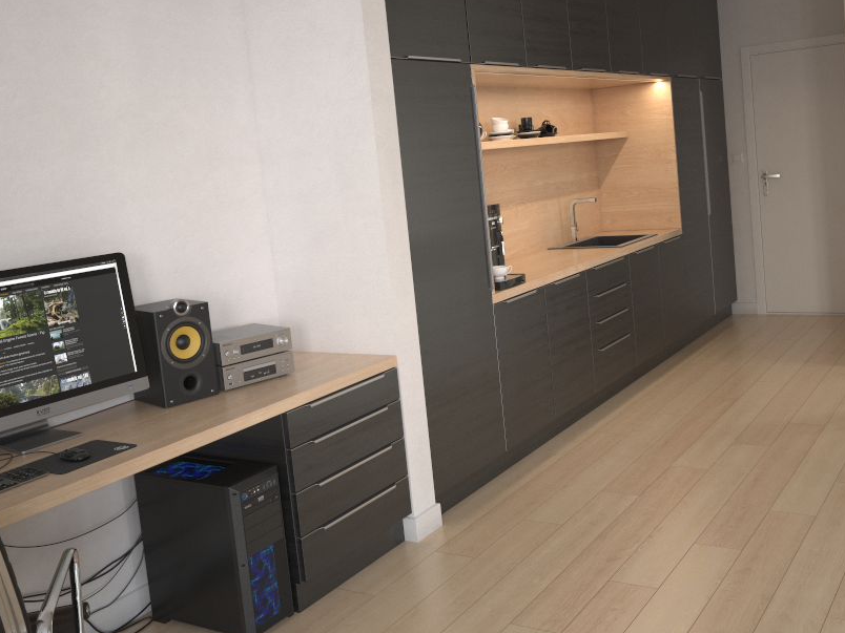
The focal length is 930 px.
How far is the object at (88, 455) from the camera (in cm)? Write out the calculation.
Endpoints: (29, 465), (134, 444)
Physical span ≈ 30.4 cm
Apparent span = √((134 − 29)² + (465 − 444)²) = 107 px
Depth = focal length × physical span / apparent span = 930 × 30.4 / 107 = 264.2 cm
